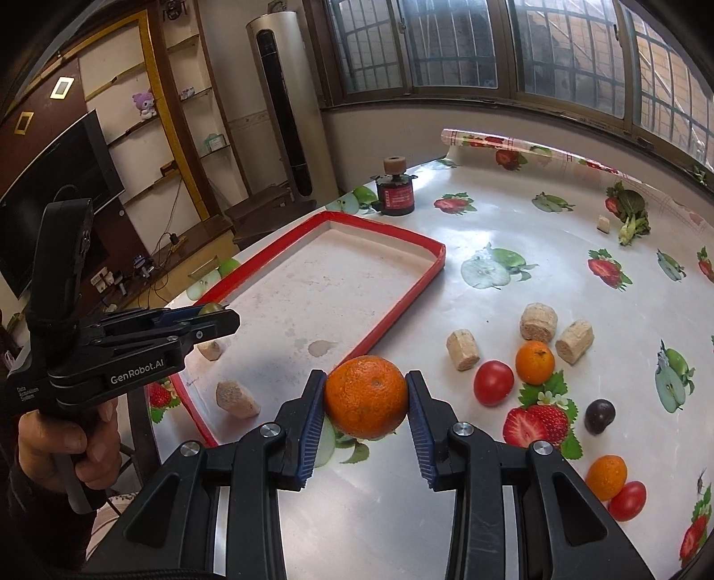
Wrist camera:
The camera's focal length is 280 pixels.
From where the picture was taken, point (159, 301) is about 54.7 in away.
The segment joining point (328, 168) and point (182, 323) has a length of 80.3 in.
Behind point (532, 337), at a greater camera distance, sits point (368, 151), by 60.1 in.
Measured from the camera, point (328, 168) is 74.2 in away.
Point (296, 223) appears at a camera distance of 15.8 in.
Point (433, 187) has a depth from the camera of 18.9 in.
